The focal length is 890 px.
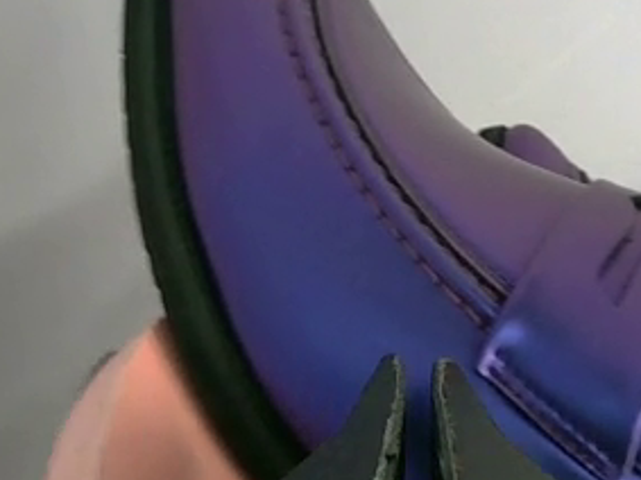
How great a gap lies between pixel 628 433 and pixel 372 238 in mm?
57

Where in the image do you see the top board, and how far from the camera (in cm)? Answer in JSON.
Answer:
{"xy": [127, 444], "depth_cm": 14.6}

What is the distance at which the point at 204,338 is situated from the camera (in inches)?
6.17

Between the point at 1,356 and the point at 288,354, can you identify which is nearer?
the point at 288,354

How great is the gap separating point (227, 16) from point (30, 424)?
0.373 metres

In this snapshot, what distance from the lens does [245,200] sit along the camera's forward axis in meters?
0.167

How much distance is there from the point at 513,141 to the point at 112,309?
21.9cm

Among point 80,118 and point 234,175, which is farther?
point 80,118

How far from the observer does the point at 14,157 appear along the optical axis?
348 mm

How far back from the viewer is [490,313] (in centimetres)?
15.6

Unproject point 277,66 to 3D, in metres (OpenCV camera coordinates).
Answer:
(-0.008, -0.034, 0.181)

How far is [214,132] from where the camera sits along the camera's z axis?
0.173m

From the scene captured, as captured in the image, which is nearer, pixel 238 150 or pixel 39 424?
pixel 238 150

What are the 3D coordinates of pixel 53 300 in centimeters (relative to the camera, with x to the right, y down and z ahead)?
(-12.1, 2.8, 42.4)

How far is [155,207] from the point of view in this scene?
16.7 centimetres

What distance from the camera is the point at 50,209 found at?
37.7 centimetres

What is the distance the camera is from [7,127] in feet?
1.103

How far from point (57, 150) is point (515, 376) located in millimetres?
247
